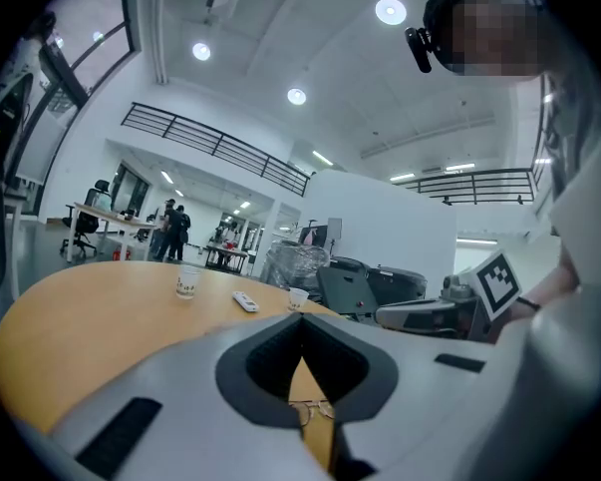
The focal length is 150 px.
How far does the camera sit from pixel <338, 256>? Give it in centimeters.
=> 207
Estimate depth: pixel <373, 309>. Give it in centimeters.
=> 90
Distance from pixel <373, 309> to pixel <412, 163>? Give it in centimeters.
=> 567
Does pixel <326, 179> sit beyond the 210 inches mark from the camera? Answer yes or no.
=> no
